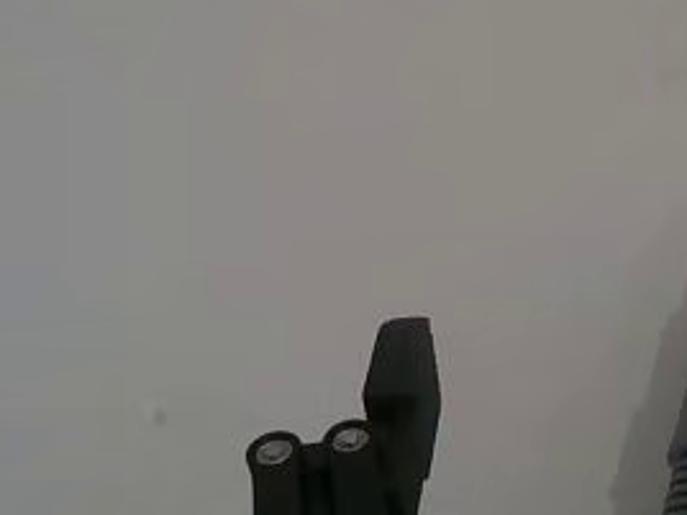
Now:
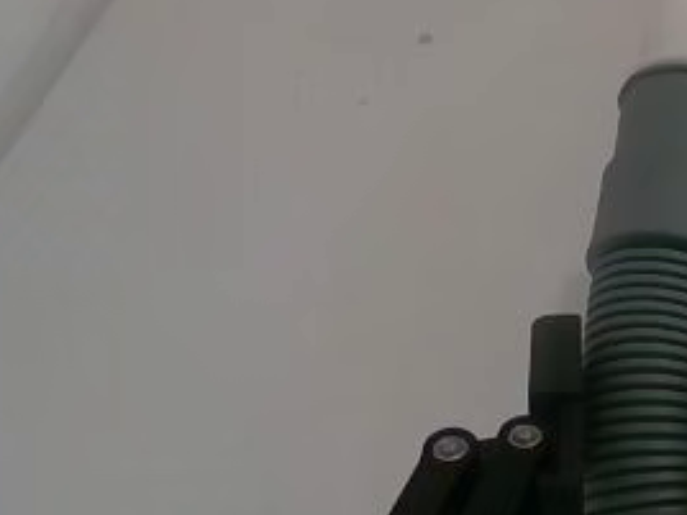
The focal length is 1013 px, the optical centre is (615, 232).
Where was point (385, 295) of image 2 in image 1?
[437, 239]
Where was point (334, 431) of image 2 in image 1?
[317, 383]
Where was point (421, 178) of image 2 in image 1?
[528, 114]
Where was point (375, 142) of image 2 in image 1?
[489, 49]
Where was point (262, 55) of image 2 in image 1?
out of view
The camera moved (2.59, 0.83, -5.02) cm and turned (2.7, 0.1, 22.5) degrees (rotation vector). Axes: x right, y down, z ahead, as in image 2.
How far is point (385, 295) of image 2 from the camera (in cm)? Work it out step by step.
In image 1: (437, 239)
Lens distortion: small
Corrected for the turn = (437, 239) rotated by (-2.7, -0.1, -22.5) degrees = (460, 354)
Parallax in x = 460 - 385 = 75 px
Pixels from centre = 460 - 615 = -155 px
Depth = (focal length * move right - pixels from centre * move ahead) / parallax = (1013 * 2.59 - (-155) * (-5.02)) / 75 = (2623.67 - 778.1) / 75 = 1845.57 / 75 = 24.6 cm
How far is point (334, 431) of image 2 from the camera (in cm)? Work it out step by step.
In image 1: (317, 383)
Lens distortion: small
Corrected for the turn = (317, 383) rotated by (-2.7, -0.1, -22.5) degrees = (403, 536)
Parallax in y = 536 - 431 = 105 px
Pixels from centre = 536 - 232 = 304 px
Depth = (focal length * move down - pixels from centre * move ahead) / parallax = (1013 * 0.83 - 304 * (-5.02)) / 105 = (840.79 - (-1526.08)) / 105 = 2366.87 / 105 = 22.5 cm
